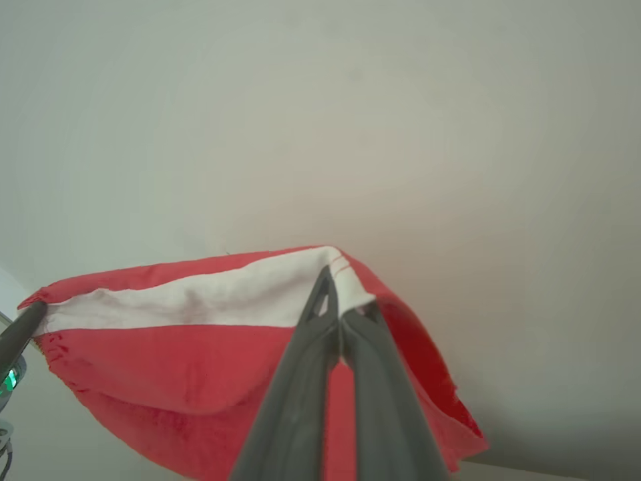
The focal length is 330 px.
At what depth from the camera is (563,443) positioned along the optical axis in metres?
0.324

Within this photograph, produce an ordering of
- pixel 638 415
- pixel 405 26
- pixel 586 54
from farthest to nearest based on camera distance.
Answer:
1. pixel 638 415
2. pixel 405 26
3. pixel 586 54

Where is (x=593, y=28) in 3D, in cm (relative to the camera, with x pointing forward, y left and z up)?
(16.5, -14.8, 11.6)

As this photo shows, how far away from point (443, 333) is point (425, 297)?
4.9 centimetres

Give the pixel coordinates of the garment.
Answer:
(195,361)

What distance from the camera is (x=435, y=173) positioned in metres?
0.251

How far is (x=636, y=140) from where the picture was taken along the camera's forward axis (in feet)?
0.579

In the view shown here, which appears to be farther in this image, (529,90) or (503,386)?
(503,386)

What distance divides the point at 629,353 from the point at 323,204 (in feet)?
0.992

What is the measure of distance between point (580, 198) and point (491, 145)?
0.071 m

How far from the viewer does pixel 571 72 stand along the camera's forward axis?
0.589ft

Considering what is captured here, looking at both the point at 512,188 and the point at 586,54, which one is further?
the point at 512,188

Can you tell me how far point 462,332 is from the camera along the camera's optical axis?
0.315 meters

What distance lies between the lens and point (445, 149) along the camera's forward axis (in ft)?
0.780

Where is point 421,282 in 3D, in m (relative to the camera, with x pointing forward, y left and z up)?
(0.308, -0.099, -0.041)

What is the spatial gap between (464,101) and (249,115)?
0.189m

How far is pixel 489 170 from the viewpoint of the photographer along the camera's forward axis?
0.229 meters

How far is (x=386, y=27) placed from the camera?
219 mm
